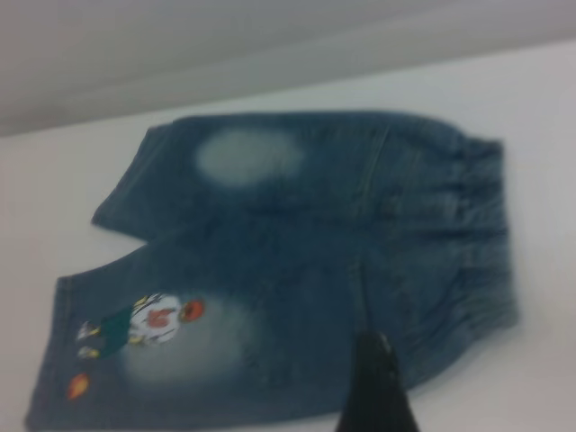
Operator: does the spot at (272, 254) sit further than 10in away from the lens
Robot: yes
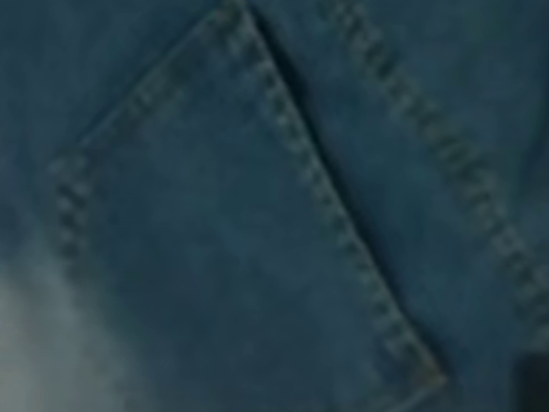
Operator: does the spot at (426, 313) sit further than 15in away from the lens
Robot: no
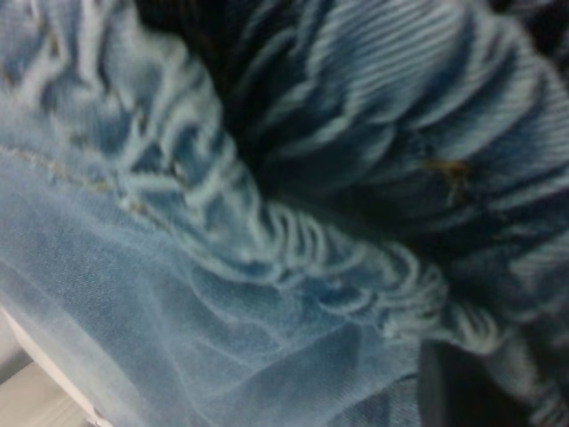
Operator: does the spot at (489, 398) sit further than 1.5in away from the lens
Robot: yes
